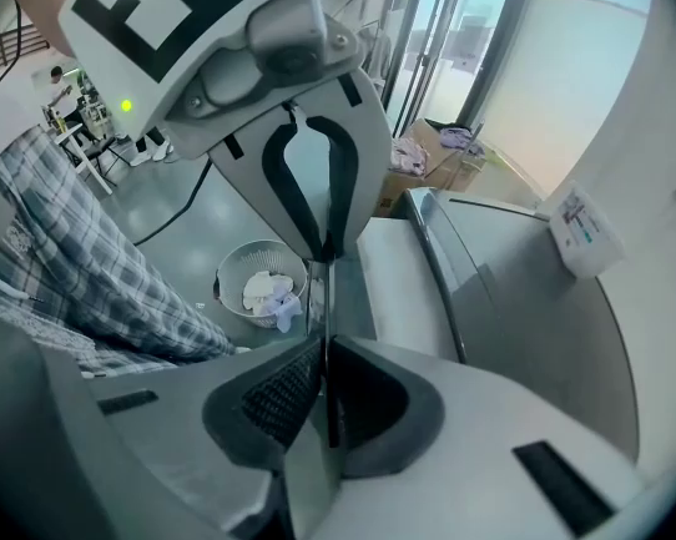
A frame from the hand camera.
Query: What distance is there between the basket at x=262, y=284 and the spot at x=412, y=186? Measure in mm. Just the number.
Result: 1023
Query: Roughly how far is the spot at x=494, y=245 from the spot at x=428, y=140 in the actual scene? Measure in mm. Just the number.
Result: 1191
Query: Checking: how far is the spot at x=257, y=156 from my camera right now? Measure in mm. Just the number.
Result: 86
